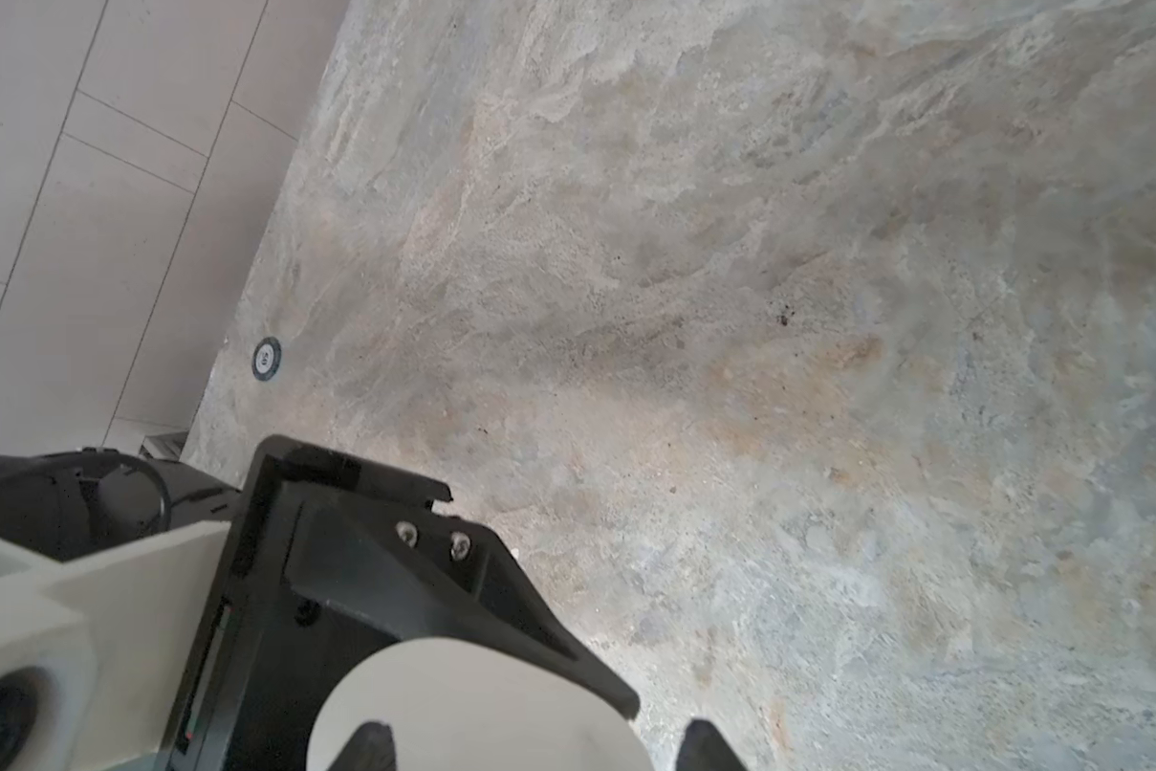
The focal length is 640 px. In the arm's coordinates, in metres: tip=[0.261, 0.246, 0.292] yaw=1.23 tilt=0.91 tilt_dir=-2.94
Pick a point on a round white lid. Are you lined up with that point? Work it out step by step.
Round white lid: at (502, 757)
Going straight down, the gripper lands at: (549, 749)
Error right in the picture ≈ -0.006 m
Error up in the picture ≈ -0.001 m
Picture right, in the arm's axes = (cos(yaw), sin(yaw)) = (cos(1.23), sin(1.23)) = (0.334, 0.942)
Picture up, in the arm's axes = (-sin(yaw), cos(yaw)) = (-0.942, 0.334)
Move = error right × picture right + error up × picture up = -0.006 × (0.334, 0.942) + (-0.001) × (-0.942, 0.334) = (-0.001, -0.006) m
Goal = tip + move = (0.261, 0.246) + (-0.001, -0.006) = (0.260, 0.240) m
Distance to move = √((-0.001)² + (-0.006)²) = 0.006 m
Lined up (within 0.02 m)? 0.006 < 0.02, so yes
